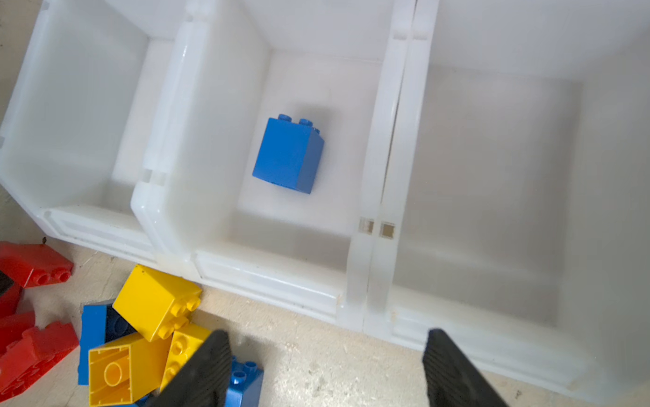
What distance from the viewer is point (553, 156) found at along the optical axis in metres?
0.198

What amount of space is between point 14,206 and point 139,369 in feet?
0.680

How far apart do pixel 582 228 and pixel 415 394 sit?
0.136 meters

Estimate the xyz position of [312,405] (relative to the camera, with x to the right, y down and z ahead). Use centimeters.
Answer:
(-0.8, 12.4, 22.3)

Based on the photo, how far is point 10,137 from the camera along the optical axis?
198 millimetres

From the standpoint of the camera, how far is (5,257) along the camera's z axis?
0.248 meters

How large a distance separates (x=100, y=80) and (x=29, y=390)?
9.47 inches

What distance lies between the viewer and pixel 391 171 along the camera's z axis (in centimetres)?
14.4

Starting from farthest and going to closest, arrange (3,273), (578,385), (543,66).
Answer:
(3,273)
(543,66)
(578,385)

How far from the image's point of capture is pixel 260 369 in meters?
0.233

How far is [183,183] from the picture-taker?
179 mm

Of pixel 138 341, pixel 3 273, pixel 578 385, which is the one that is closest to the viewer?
pixel 578 385

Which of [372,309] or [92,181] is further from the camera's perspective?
[92,181]

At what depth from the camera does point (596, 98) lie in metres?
0.179

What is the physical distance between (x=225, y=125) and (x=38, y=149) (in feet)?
0.430

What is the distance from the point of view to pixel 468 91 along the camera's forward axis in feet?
0.689

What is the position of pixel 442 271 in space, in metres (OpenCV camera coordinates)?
(0.075, 0.039, 0.207)

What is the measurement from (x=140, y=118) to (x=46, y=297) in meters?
0.161

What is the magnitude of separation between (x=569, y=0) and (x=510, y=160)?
0.091 meters

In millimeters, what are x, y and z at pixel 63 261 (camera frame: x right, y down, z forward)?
(-217, 43, 269)

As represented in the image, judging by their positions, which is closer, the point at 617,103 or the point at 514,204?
the point at 617,103

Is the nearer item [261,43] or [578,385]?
[578,385]

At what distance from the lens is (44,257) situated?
26.0 centimetres
